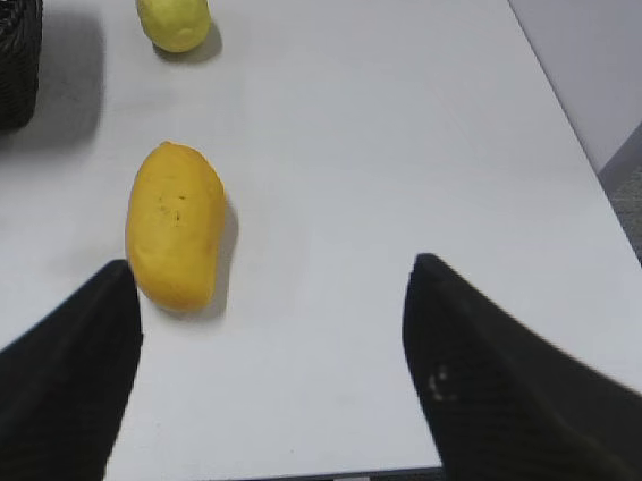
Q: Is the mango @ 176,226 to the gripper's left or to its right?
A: left
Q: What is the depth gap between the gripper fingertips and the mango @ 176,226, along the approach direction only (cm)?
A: 17.5cm
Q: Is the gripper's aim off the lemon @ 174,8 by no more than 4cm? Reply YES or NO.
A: NO
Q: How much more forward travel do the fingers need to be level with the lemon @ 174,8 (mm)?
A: 353mm
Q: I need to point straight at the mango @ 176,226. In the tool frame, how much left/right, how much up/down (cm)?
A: left: 5.3cm; down: 7.4cm
